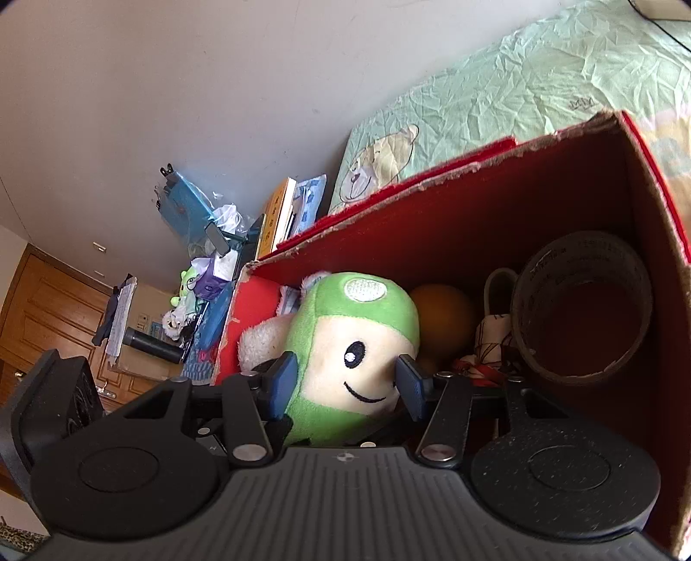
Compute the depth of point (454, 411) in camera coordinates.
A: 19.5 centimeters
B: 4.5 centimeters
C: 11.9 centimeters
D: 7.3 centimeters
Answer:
D
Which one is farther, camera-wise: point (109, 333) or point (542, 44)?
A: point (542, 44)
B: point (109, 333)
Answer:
B
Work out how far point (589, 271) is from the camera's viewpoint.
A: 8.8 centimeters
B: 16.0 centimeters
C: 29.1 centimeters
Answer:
B
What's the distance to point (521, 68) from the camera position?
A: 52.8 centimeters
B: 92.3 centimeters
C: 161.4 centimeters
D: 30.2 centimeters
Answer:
D
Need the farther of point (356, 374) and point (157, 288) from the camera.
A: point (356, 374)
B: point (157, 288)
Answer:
B
